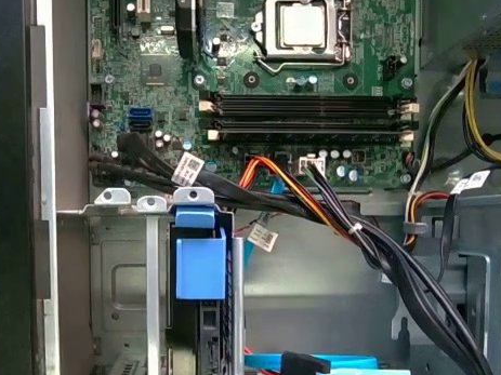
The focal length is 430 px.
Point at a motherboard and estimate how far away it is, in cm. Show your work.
Pixel: (290, 70)
Endpoints: (90, 84), (413, 84)
Apparent span = 413 - 90 = 323 px
Actual span ≈ 24.0 cm
Depth = focal length * actual span / apparent span = 430 * 24.0 / 323 = 32.0 cm
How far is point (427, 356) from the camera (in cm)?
31.2
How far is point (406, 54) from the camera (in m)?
0.322
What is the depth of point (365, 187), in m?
0.329
